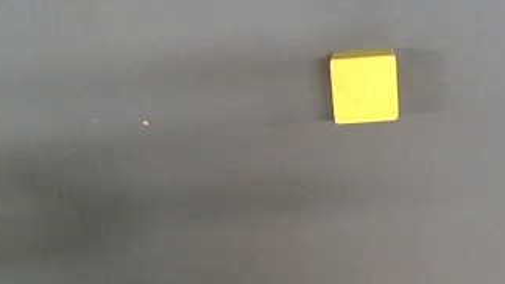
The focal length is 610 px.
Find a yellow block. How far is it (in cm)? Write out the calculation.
Position in the image: (363, 74)
Opposite edges: (362, 50), (366, 122)
Span in pixels = √((366 - 362)² + (122 - 50)²) = 72 px
Actual span ≈ 5.4 cm
Depth = focal length × actual span / span in pixels = 610 × 5.4 / 72 = 45.8 cm
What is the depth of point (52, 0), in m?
0.485
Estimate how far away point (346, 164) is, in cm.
52.4
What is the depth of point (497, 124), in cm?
50.5
